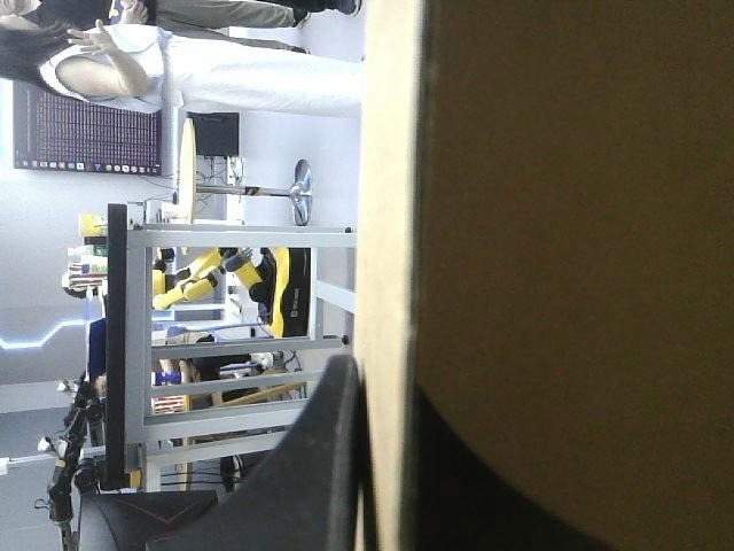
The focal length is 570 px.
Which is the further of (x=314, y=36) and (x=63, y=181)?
(x=63, y=181)

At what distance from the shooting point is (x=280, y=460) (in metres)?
0.078

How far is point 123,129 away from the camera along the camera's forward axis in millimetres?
4857

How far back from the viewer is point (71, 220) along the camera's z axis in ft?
15.155

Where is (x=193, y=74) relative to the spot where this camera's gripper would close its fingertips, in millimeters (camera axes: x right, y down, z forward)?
(-535, -579, 1680)

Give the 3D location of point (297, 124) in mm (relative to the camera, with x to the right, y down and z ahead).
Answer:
(-392, -744, 3436)

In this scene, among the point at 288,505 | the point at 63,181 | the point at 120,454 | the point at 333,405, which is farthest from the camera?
the point at 63,181

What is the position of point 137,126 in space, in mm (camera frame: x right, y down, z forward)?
(-1930, -1034, 4896)

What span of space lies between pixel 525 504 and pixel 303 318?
9.516 feet

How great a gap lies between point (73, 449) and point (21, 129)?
3.878 metres

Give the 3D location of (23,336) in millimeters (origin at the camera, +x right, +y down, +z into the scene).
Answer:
(-2543, 674, 4304)

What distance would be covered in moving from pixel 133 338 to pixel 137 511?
1.602 feet

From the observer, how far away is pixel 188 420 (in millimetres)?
1439

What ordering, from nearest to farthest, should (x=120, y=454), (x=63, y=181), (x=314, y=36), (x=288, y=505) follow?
(x=288, y=505)
(x=120, y=454)
(x=314, y=36)
(x=63, y=181)

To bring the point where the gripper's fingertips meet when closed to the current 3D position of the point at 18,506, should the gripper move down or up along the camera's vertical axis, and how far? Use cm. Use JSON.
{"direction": "down", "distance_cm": 144.6}

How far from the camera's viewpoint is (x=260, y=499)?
6.9cm

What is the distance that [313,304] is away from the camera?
268.7 cm

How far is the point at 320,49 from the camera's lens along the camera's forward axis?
305.1cm

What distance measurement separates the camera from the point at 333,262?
274.1 centimetres

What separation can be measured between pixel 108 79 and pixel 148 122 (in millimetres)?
3443

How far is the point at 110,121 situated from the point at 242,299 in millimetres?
2322

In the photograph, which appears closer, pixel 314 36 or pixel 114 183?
pixel 314 36

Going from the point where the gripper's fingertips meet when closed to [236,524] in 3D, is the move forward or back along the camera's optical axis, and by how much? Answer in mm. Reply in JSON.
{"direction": "back", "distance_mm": 57}

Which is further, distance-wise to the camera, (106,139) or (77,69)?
(106,139)

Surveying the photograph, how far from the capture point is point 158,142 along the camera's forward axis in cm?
502.8

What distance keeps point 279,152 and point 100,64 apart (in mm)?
2076

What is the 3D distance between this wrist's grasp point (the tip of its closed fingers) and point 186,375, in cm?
241.8
